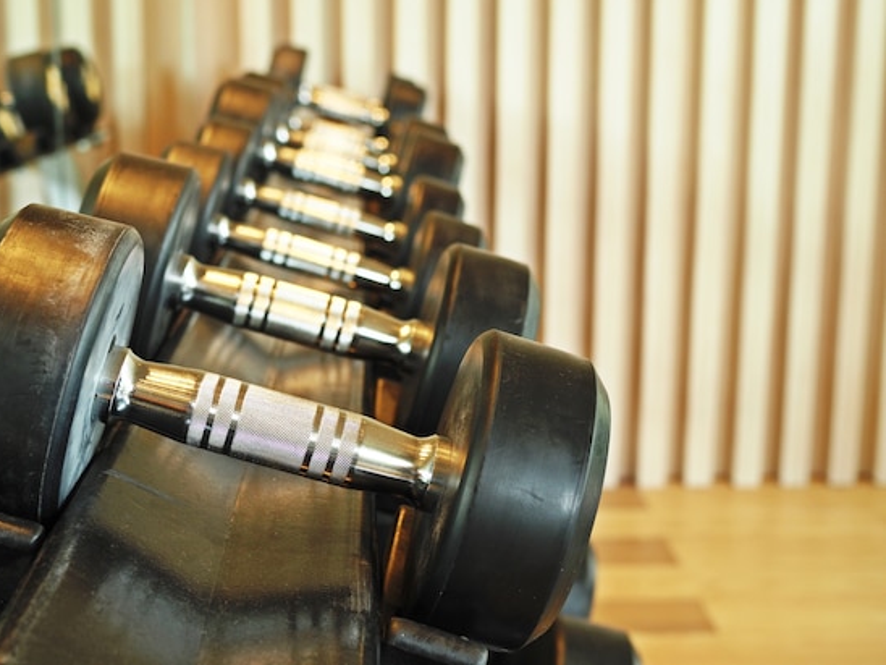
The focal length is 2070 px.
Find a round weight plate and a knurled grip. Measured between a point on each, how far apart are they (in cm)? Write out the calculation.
Round weight plate: pixel (511, 494), depth ≈ 78.9 cm
Knurled grip: pixel (267, 426), depth ≈ 88.3 cm
Difference across the image ≈ 10.0 cm
Depth difference = 88.3 - 78.9 = 9.4 cm
Distance = √(difference across the image² + depth difference²) = √(10.0² + 9.4²) = 13.7 cm
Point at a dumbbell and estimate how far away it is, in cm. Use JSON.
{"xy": [92, 381], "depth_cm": 85.2}
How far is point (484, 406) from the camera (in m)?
0.813
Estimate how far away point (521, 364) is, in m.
0.831
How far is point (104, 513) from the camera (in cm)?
84.4
